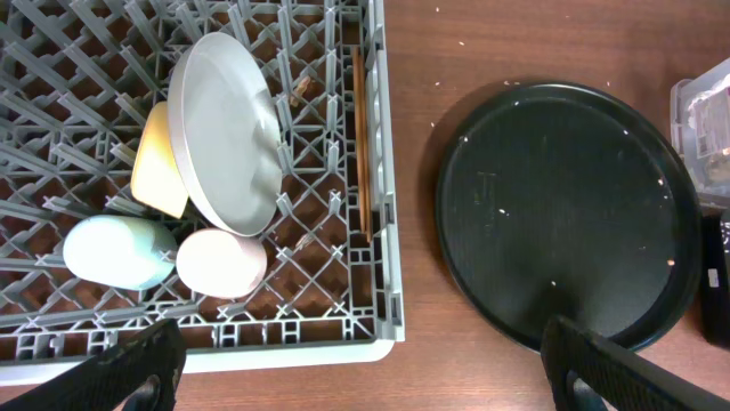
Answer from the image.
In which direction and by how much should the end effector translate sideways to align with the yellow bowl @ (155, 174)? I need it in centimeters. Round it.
Around 19 cm left.
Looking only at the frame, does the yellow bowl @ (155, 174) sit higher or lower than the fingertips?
The yellow bowl @ (155, 174) is higher in the frame.
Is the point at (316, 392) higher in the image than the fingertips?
No.
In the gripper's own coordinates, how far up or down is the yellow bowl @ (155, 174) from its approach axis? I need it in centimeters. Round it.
Go 5 cm down.
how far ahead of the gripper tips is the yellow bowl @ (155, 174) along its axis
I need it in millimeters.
242 mm forward.
